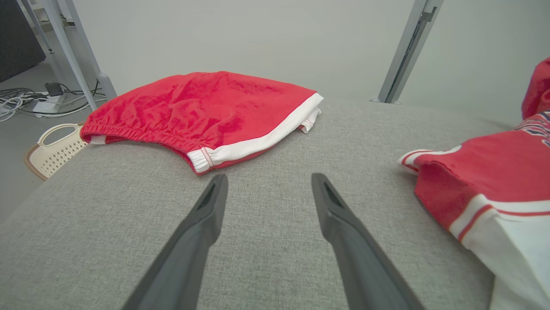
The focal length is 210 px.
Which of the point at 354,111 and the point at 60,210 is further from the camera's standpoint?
the point at 354,111

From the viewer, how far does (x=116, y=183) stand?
204 millimetres

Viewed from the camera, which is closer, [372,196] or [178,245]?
[178,245]

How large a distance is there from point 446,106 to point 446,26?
0.25m

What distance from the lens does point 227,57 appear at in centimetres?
64.1

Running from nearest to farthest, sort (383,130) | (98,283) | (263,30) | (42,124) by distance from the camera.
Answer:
(98,283) → (383,130) → (263,30) → (42,124)

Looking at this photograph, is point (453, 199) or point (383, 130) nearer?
point (453, 199)

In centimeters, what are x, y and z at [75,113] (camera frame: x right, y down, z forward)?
(-100.6, -26.2, 101.7)

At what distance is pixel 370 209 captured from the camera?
186 mm

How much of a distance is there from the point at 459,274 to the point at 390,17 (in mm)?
624

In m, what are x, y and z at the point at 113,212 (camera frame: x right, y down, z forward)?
(-0.141, 0.041, 0.180)

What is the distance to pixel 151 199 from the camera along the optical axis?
0.19 meters

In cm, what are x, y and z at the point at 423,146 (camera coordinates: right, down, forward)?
(18.7, -2.4, 26.1)

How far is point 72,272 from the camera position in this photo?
142 millimetres

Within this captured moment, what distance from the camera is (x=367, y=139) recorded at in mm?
269

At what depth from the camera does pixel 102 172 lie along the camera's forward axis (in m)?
0.22

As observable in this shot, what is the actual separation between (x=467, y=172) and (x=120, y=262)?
0.906 ft

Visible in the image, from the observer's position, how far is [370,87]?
0.66 metres

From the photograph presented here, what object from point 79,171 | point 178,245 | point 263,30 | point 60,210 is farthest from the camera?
point 263,30

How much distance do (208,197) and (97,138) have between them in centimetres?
26.0

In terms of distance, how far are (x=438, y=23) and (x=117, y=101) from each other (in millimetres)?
745

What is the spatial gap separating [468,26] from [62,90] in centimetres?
176.6

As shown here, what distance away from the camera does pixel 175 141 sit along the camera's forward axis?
22.4 cm
